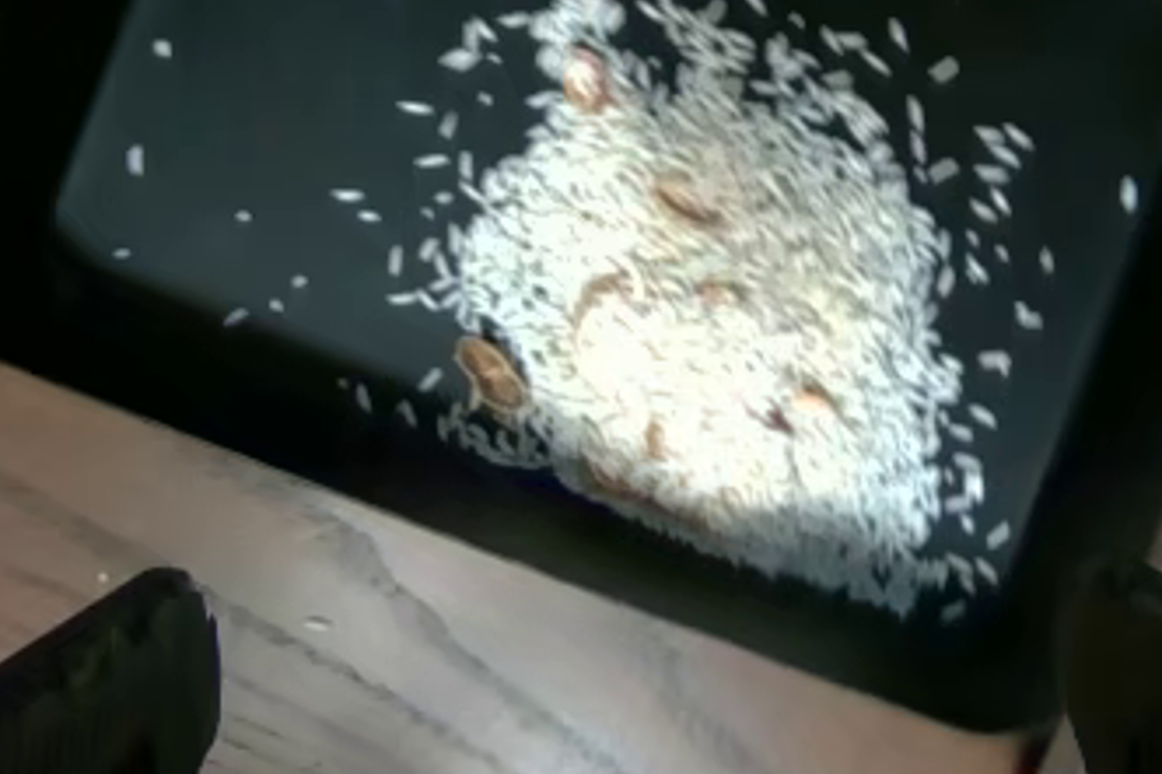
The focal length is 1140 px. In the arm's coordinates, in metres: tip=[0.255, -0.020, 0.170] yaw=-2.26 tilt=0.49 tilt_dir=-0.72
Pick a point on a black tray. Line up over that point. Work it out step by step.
Black tray: at (33, 302)
Spot straight below the gripper: (613, 388)
Offset right in the image ≈ -0.137 m
Offset up in the image ≈ 0.019 m
Image right, in the arm's axes = (cos(yaw), sin(yaw)) = (cos(-2.26), sin(-2.26)) = (-0.636, -0.772)
Image up, in the arm's axes = (-sin(yaw), cos(yaw)) = (0.772, -0.636)
Move = offset right × image right + offset up × image up = -0.137 × (-0.636, -0.772) + 0.019 × (0.772, -0.636) = (0.102, 0.094) m
Goal = tip + move = (0.255, -0.020) + (0.102, 0.094) = (0.357, 0.074) m
Distance to move = √(0.102² + 0.094²) = 0.139 m
Lined up already (within 0.02 m)? 0.139 ≥ 0.02, so no
